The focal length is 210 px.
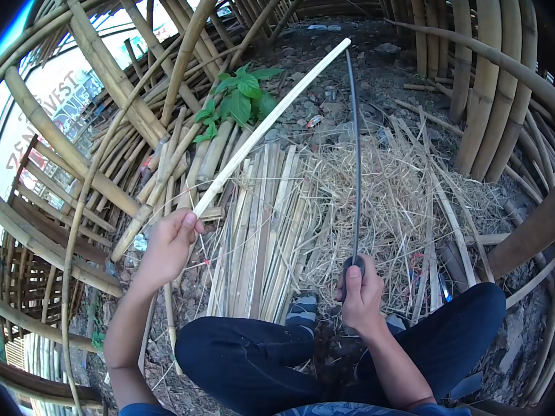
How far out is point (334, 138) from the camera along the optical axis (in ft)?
3.349

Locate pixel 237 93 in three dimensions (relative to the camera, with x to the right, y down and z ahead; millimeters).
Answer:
(-220, -619, 1023)

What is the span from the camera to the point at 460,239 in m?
0.484

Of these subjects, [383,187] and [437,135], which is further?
[437,135]

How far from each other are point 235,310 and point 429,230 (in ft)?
2.412

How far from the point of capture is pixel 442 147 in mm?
792

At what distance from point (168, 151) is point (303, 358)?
118.5cm

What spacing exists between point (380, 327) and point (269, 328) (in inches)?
10.41

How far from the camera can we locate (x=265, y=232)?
797mm

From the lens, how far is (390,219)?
0.663 m

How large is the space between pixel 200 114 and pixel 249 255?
90.5cm

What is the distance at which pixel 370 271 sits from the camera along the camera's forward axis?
278 mm

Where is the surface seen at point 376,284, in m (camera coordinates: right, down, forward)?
(0.142, 0.109, 0.268)

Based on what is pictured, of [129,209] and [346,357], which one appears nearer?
[346,357]

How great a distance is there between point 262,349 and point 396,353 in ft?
0.774

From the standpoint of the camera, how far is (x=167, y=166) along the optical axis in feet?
3.280

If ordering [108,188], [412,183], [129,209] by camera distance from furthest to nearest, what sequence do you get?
[129,209] > [108,188] > [412,183]

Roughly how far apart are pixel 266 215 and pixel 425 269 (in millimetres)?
612

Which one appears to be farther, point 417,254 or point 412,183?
point 412,183

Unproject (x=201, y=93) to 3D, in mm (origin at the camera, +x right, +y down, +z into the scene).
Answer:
(-763, -1153, 1823)

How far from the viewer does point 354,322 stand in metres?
0.265

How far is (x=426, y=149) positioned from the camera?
697mm

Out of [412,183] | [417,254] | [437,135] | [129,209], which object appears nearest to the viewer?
[417,254]
